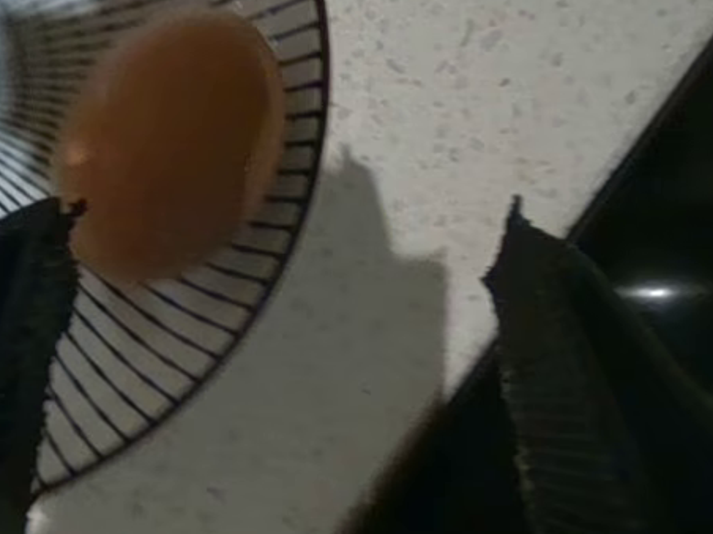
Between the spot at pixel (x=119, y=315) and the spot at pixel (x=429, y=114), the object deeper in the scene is the spot at pixel (x=429, y=114).
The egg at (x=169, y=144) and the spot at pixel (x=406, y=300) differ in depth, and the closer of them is the egg at (x=169, y=144).
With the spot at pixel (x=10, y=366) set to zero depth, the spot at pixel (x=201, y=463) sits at 12.3 cm.
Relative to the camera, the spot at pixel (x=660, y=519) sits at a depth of 8.7 cm.
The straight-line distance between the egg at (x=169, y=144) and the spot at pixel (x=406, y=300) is 9.9 cm.
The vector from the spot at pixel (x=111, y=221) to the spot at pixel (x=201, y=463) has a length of 7.0 cm.
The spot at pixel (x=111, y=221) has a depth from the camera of 17.0 cm.
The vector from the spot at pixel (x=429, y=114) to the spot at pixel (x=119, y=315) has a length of 10.5 cm.
